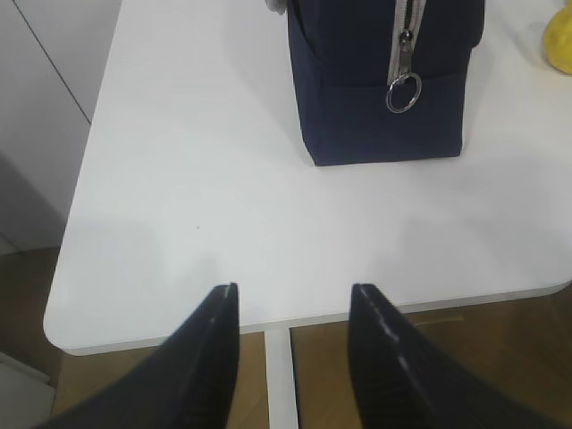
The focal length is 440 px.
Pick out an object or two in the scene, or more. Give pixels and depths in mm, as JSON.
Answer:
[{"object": "lunch bag", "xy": [357, 124], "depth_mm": 391}]

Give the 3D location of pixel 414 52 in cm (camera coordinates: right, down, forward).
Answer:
(9.9, -11.4, 34.2)

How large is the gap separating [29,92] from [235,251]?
54.0cm

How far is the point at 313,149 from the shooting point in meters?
0.422

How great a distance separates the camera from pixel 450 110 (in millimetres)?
381

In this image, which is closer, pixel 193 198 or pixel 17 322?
pixel 193 198

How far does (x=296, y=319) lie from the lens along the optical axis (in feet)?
1.165

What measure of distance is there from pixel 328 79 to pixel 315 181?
10.5cm

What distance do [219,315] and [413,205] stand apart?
333 mm

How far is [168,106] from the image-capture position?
50.3 centimetres

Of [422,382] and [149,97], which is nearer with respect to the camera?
[422,382]

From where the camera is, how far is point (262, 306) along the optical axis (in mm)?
364

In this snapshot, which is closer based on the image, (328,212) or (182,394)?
(182,394)

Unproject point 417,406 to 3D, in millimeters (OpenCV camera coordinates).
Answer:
(20, 31, 66)

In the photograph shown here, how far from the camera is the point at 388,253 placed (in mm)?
379

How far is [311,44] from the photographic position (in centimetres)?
35.7

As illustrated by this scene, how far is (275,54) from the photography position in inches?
21.05

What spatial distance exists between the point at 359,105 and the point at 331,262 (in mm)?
137
